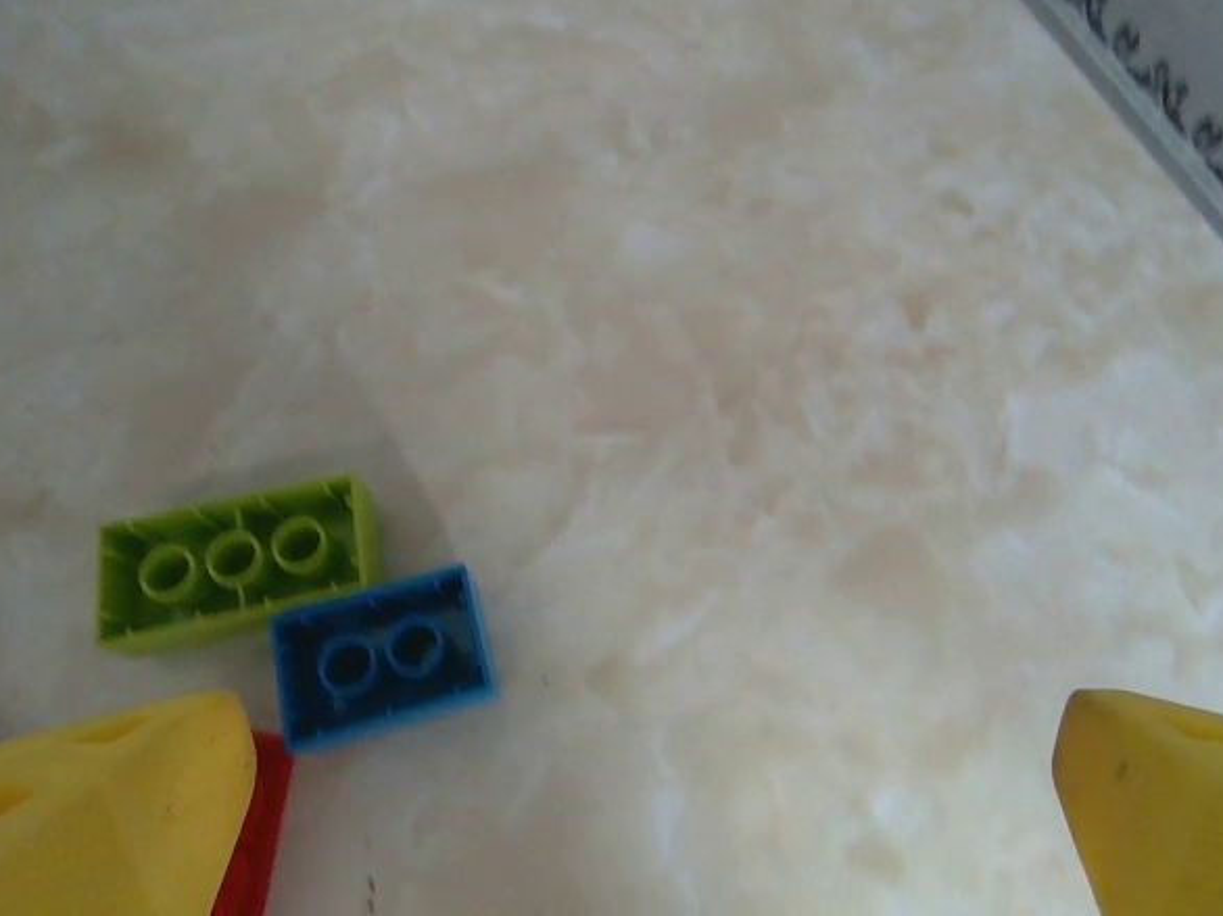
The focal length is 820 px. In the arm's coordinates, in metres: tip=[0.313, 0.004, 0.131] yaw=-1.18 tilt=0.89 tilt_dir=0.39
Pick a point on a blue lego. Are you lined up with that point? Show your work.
Blue lego: at (385, 656)
Spot straight below the gripper: (649, 775)
Error right in the picture ≈ -0.064 m
Error up in the picture ≈ 0.026 m
Picture right, in the arm's axes = (cos(yaw), sin(yaw)) = (cos(-1.18), sin(-1.18)) = (0.381, -0.925)
Picture up, in the arm's axes = (-sin(yaw), cos(yaw)) = (0.925, 0.381)
Move = error right · picture right + error up · picture up = -0.064 · (0.381, -0.925) + 0.026 · (0.925, 0.381) = (0.000, 0.069) m
New position = tip + move = (0.313, 0.004) + (0.000, 0.069) = (0.313, 0.073) m
Length of the move = √(0.000² + 0.069²) = 0.069 m
Lined up (within 0.02 m)? 0.069 ≥ 0.02, so no
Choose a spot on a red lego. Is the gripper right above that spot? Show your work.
Red lego: at (245, 885)
Spot straight below the gripper: (649, 775)
Error right in the picture ≈ -0.090 m
Error up in the picture ≈ -0.024 m
Picture right, in the arm's axes = (cos(yaw), sin(yaw)) = (cos(-1.18), sin(-1.18)) = (0.381, -0.925)
Picture up, in the arm's axes = (-sin(yaw), cos(yaw)) = (0.925, 0.381)
Move = error right · picture right + error up · picture up = -0.090 · (0.381, -0.925) + (-0.024) · (0.925, 0.381) = (-0.056, 0.074) m
New position = tip + move = (0.313, 0.004) + (-0.056, 0.074) = (0.257, 0.078) m
Length of the move = √((-0.056)² + 0.074²) = 0.093 m
Lined up (within 0.02 m)? 0.093 ≥ 0.02, so no
